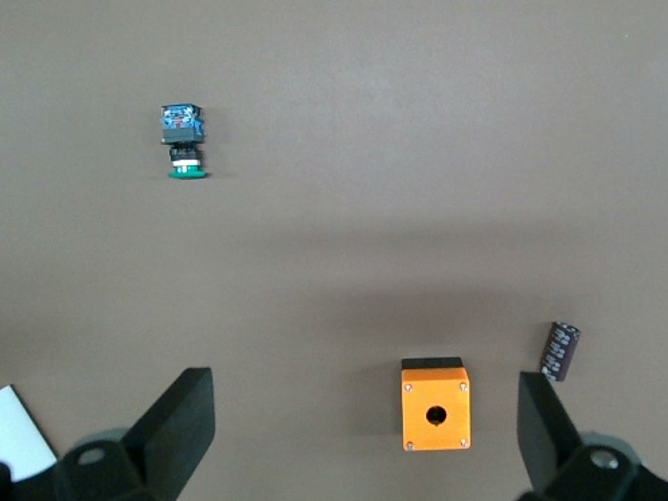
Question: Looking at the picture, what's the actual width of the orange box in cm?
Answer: 7.2 cm

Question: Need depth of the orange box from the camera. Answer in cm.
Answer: 55.4 cm

